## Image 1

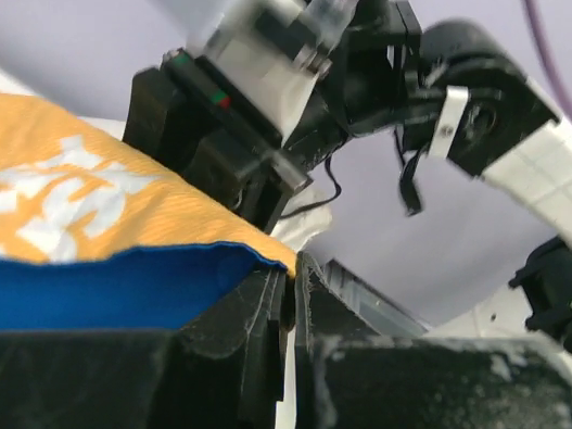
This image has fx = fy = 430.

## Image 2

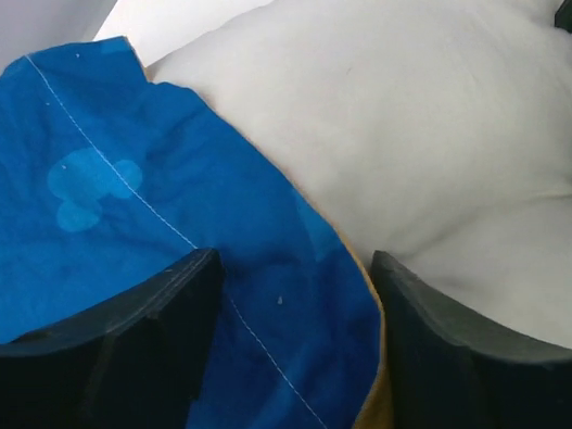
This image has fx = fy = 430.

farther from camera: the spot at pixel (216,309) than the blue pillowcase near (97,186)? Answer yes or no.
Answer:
No.
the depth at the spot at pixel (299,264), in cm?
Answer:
Roughly 14.6 centimetres.
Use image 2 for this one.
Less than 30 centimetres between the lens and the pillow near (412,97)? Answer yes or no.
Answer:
Yes.
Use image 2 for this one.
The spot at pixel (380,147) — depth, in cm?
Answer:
Roughly 15.2 centimetres.
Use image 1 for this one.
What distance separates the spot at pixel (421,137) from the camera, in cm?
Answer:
Roughly 22.3 centimetres.
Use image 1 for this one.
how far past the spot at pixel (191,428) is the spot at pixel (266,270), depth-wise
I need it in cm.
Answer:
Roughly 7.7 centimetres.
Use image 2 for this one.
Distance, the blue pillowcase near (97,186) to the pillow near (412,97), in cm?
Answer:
Roughly 12.7 centimetres.
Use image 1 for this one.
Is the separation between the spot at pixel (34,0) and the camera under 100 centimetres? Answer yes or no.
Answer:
Yes.
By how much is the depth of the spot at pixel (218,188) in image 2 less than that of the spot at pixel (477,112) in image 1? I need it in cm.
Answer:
5.2 centimetres.
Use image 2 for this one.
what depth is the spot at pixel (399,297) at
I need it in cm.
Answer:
Roughly 10.2 centimetres.
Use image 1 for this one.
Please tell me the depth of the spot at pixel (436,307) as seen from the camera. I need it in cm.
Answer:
Roughly 82.1 centimetres.
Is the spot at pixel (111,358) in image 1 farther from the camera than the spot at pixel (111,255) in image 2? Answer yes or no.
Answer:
No.
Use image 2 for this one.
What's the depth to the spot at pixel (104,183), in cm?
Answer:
Roughly 17.0 centimetres.
